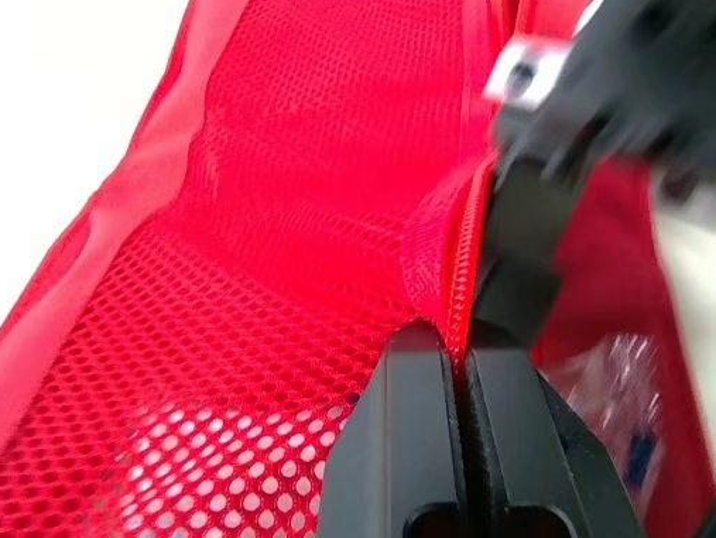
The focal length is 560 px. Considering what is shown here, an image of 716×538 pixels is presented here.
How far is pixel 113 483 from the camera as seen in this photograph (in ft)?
0.36

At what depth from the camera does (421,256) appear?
0.351ft

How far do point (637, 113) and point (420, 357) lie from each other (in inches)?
2.25

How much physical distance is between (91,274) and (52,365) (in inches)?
1.15

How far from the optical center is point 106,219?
0.594 ft

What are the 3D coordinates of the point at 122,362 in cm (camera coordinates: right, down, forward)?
(-5.4, 2.1, 12.9)

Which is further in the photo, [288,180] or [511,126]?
[288,180]

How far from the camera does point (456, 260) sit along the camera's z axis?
9.2 centimetres

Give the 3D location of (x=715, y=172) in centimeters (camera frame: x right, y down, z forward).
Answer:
(5.9, -1.6, 8.8)

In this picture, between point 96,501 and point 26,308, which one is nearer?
point 96,501

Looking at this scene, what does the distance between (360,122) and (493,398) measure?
0.421 feet

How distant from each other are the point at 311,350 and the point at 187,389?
0.03 meters

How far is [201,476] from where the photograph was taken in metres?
0.10

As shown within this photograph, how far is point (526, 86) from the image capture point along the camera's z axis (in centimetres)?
10.5

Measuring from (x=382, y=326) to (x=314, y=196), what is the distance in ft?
0.18

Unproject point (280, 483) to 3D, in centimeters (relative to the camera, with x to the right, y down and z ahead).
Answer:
(-1.4, 3.9, 10.2)

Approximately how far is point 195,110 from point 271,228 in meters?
0.08

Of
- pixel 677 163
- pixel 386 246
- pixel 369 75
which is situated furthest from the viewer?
pixel 369 75

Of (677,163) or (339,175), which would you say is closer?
(677,163)

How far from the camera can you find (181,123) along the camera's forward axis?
20.6 centimetres

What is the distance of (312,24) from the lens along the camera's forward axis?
21.7cm

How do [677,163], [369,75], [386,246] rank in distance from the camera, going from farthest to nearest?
1. [369,75]
2. [386,246]
3. [677,163]

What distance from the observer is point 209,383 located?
0.12 m
